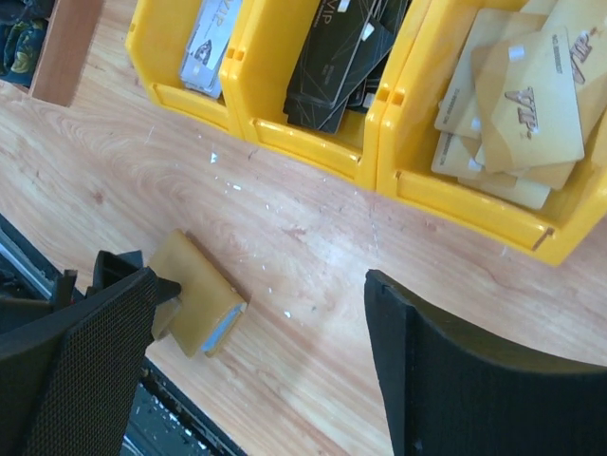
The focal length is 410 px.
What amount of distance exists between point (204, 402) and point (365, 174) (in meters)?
0.273

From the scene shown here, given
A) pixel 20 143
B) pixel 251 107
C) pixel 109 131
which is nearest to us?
pixel 251 107

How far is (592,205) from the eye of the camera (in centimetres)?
20.8

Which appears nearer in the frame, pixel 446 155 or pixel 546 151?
pixel 546 151

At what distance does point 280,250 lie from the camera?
1.185 ft

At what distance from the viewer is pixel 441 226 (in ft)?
1.002

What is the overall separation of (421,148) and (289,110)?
0.115 m

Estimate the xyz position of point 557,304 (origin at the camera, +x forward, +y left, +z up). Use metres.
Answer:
(0.274, -0.164, -0.050)

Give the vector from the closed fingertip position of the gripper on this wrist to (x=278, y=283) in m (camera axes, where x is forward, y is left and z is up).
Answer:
(0.213, 0.007, -0.030)

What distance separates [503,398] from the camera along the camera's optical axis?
6.1 cm

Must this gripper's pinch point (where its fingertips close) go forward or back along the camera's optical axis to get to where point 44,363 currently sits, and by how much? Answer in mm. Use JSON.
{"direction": "back", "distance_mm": 74}

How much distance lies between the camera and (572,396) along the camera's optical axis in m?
0.049

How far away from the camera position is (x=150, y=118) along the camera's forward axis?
43.2 centimetres

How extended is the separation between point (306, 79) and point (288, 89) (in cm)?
1.9

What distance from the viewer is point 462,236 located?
0.981 feet

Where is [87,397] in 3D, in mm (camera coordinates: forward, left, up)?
(92, 51, -40)

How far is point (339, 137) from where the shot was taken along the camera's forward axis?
32.8cm

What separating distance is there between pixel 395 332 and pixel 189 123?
35.5 centimetres

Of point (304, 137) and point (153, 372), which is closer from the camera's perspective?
point (304, 137)

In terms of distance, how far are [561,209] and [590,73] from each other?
85mm

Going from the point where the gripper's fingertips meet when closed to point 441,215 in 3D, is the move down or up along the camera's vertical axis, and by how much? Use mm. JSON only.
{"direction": "up", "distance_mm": 27}

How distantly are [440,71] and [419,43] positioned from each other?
0.129 feet

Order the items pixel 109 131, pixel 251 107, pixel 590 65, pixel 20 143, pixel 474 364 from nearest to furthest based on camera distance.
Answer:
pixel 474 364 < pixel 590 65 < pixel 251 107 < pixel 109 131 < pixel 20 143

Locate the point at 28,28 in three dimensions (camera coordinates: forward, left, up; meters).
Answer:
(0.442, 0.315, 0.228)

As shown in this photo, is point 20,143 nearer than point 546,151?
No

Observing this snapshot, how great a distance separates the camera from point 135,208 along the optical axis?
44.0 centimetres

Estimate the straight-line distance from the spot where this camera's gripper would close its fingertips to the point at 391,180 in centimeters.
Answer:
15.5
